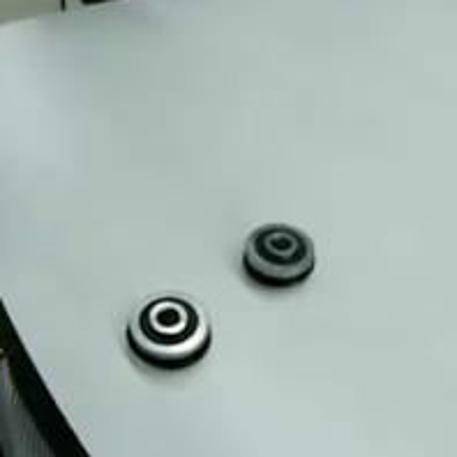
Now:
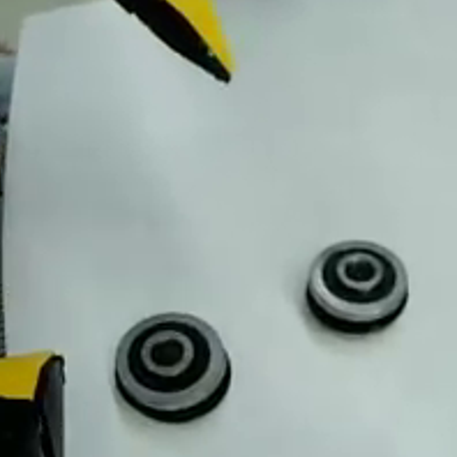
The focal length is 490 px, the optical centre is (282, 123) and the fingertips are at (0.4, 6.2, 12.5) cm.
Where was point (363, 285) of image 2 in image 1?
[285, 253]
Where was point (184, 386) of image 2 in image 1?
[182, 340]
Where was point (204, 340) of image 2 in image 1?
[191, 306]
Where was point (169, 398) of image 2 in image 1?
[171, 349]
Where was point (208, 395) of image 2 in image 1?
[199, 345]
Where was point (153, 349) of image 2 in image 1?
[158, 315]
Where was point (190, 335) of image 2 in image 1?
[182, 304]
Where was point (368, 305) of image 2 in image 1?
[289, 267]
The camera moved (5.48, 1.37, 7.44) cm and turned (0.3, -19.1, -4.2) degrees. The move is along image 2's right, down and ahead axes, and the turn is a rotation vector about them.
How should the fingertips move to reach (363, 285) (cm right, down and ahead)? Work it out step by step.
Match in image 1: (285, 253)
Lens distortion: small
Without the rotation = (285, 253) rotated by (-0.3, 19.1, 4.2) degrees = (444, 269)
Shift in x = 444 - 363 = 81 px
Pixels from centre = 444 - 282 = 162 px
Depth = (focal length * move right - pixels from centre * move ahead) / shift = (490 * 5.48 - 162 * 7.44) / 81 = (2685.2 - 1205.28) / 81 = 1479.92 / 81 = 18.3 cm
Right of the camera ~ 3.2 cm
Down from the camera ~ 6.3 cm
Offset = (right, down, depth) - fingertips = (3.2, 6.3, 18.3) - (0.4, 6.2, 12.5) = (2.8, 0.1, 5.8) cm
Between the fingers? no
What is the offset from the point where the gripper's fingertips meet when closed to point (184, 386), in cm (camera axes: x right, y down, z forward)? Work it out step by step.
Match in image 1: (182, 340)
Lens distortion: significant, but it mostly cancels in the depth
Without the rotation = (182, 340) rotated by (-0.3, 19.1, 4.2) degrees = (331, 338)
Shift in x = 331 - 184 = 147 px
Pixels from centre = 331 - 282 = 49 px
Depth = (focal length * move right - pixels from centre * move ahead) / shift = (490 * 5.48 - 49 * 7.44) / 147 = (2685.2 - 364.56) / 147 = 2320.64 / 147 = 15.8 cm
Right of the camera ~ -3.6 cm
Down from the camera ~ 9.6 cm
Offset = (right, down, depth) - fingertips = (-3.6, 9.6, 15.8) - (0.4, 6.2, 12.5) = (-4.0, 3.4, 3.3) cm
Between the fingers? no
